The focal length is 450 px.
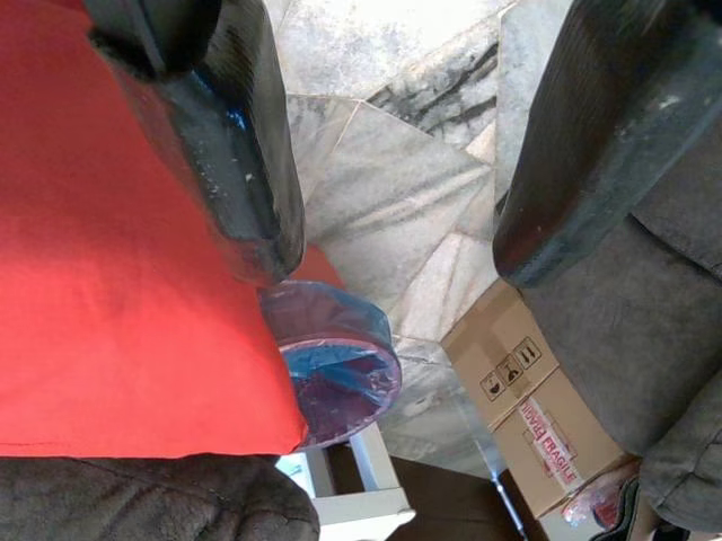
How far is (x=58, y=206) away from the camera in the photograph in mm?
174

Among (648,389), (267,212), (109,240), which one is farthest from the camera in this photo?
(648,389)

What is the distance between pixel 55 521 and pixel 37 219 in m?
0.122

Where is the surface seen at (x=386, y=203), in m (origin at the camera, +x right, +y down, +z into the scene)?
(0.039, -0.127, 0.769)

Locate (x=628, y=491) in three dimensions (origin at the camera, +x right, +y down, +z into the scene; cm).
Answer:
(39.3, 32.0, 65.1)

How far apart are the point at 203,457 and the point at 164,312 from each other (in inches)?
3.59

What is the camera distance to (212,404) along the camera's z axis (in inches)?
7.92

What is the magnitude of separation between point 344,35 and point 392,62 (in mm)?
78

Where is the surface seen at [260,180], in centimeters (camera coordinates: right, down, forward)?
(-1.4, -1.3, 6.1)

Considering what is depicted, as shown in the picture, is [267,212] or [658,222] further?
[658,222]

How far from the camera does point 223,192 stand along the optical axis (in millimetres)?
61

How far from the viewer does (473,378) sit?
98.6cm

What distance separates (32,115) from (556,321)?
64.9 cm

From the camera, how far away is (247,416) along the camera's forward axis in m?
0.211

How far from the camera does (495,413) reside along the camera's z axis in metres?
0.926

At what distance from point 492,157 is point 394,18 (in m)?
0.297

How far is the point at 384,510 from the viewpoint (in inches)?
31.88

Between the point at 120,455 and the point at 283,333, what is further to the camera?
the point at 283,333

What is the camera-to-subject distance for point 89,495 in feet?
0.618

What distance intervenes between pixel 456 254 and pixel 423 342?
26.9cm

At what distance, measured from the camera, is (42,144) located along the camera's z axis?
0.189 metres

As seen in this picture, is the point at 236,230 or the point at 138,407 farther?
the point at 138,407

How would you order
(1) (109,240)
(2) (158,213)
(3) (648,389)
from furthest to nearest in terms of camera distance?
(3) (648,389)
(2) (158,213)
(1) (109,240)
